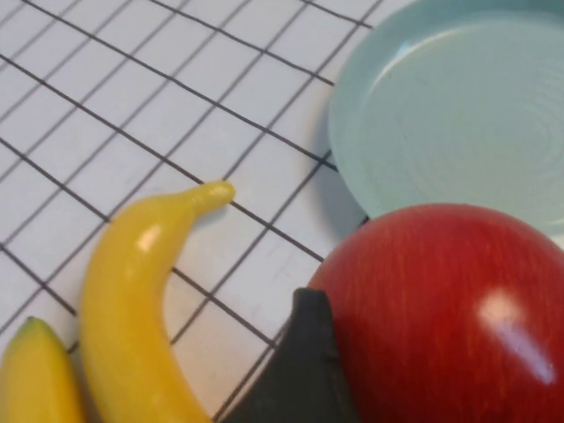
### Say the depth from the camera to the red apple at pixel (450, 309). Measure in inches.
3.6

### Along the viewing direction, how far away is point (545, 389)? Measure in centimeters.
8.7

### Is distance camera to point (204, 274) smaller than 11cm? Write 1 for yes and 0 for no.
0

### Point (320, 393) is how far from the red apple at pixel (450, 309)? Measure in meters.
0.030

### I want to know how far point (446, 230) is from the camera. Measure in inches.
4.2

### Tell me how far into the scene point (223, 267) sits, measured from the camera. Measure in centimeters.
26.3

